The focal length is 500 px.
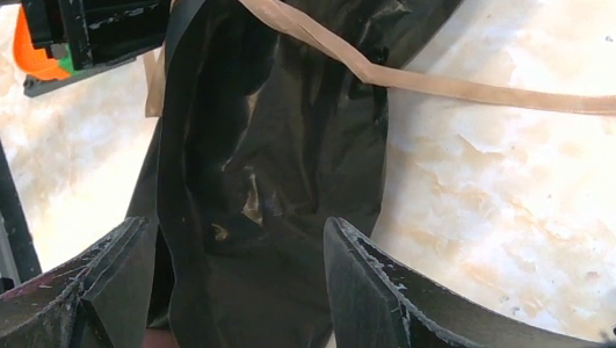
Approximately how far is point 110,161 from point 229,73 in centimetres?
19.7

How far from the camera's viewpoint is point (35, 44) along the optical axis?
0.234 m

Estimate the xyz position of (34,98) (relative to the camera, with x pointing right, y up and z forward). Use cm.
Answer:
(-26.3, 7.3, 45.2)

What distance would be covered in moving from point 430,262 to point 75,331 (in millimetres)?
236

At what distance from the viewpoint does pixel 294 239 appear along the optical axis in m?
0.260

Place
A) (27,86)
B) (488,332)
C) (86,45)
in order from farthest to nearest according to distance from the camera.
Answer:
(27,86) → (86,45) → (488,332)

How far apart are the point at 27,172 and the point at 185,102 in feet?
0.916

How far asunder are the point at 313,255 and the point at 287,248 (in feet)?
0.051

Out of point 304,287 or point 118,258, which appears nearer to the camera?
point 118,258

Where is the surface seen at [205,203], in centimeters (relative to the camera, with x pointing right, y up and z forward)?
(-5.0, -1.4, 24.3)

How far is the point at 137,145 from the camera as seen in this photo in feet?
1.272

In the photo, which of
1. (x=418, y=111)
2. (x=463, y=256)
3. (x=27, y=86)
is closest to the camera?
(x=463, y=256)

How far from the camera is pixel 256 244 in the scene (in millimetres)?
253

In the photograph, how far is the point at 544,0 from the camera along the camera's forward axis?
0.308 metres

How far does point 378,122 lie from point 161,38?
0.427 ft

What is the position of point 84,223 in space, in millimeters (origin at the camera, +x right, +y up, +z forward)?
(-179, -40, 384)

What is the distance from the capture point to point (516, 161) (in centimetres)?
28.8

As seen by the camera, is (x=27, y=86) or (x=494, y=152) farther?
(x=27, y=86)

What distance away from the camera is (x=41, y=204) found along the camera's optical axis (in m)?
0.409

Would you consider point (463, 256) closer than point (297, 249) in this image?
No

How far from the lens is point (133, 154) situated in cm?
38.6

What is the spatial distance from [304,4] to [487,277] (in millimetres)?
170

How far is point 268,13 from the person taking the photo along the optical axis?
0.219 metres
